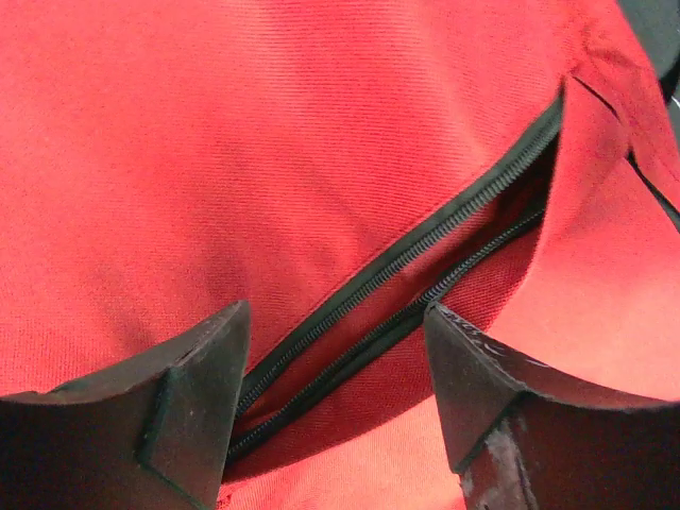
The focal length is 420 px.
Against the bag at (341, 165), is the black zipper at (407, 319) down or up in the picture?
(A) up (B) down
(B)
Will a move to the left bring the gripper farther from the black zipper at (407, 319)?
(A) No (B) Yes
(B)
